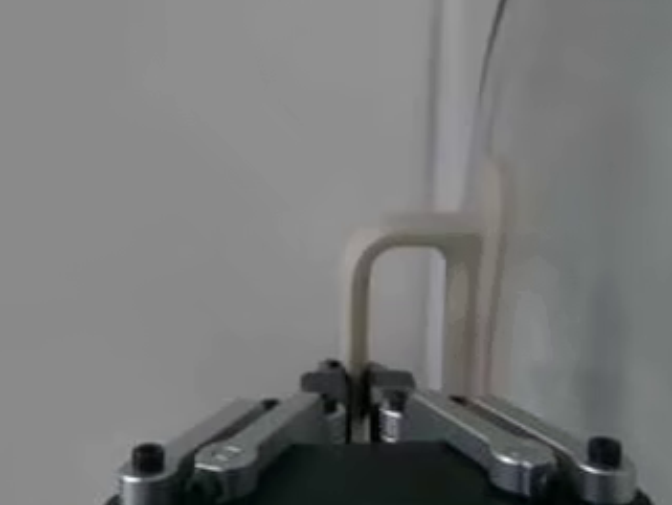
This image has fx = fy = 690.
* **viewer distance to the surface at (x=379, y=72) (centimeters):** 56.2
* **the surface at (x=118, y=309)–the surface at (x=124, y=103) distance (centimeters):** 18.4
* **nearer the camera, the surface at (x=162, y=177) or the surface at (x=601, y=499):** surface at (x=601, y=499)
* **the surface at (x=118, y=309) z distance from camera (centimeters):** 61.8
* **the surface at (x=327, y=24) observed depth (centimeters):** 54.9
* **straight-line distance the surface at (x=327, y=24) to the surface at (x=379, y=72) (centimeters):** 5.8
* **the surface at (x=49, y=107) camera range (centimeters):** 56.1
